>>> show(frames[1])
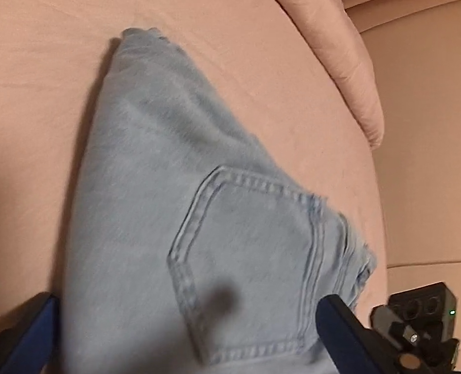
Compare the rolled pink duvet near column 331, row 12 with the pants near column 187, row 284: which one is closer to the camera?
Of the rolled pink duvet near column 331, row 12 and the pants near column 187, row 284, the camera is closer to the pants.
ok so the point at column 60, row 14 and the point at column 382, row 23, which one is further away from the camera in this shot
When the point at column 60, row 14 and the point at column 382, row 23 are compared by camera distance, the farther is the point at column 382, row 23.
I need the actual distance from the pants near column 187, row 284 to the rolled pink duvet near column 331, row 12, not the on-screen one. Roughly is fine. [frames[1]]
The direct distance between the pants near column 187, row 284 and the rolled pink duvet near column 331, row 12 works out to 53 cm.
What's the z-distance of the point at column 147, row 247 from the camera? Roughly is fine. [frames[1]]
From where the picture was taken, the point at column 147, row 247 is about 12 cm away.
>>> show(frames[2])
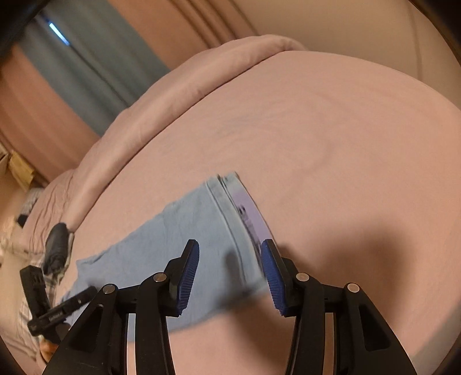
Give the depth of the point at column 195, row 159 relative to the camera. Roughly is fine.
From the look of it, the point at column 195, row 159 is 27 cm from the camera.
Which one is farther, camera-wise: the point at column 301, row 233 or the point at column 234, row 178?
Depth comparison of the point at column 301, row 233 and the point at column 234, row 178: the farther is the point at column 234, row 178.
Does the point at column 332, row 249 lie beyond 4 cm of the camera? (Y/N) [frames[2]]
Y
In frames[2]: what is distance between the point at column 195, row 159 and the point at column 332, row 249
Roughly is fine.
As the crow flies, the point at column 195, row 159 to the point at column 332, row 249 is 23 cm.
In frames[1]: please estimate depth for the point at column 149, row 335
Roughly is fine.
Relative to the camera, the point at column 149, row 335 sits at a depth of 11 cm.
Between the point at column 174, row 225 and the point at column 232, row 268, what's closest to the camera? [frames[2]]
Checking the point at column 174, row 225 against the point at column 232, row 268, the one with less depth is the point at column 232, row 268.
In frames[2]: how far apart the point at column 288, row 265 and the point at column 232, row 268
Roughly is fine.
The estimated distance from the point at column 232, row 268 to the point at column 288, row 265 is 6 cm.
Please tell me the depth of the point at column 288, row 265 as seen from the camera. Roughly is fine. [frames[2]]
From the lens, the point at column 288, row 265 is about 9 cm away.
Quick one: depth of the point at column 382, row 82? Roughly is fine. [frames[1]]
The z-distance from the camera to the point at column 382, row 82 is 120 cm.
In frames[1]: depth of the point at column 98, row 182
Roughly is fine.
Looking through the camera, the point at column 98, row 182 is about 11 cm away.
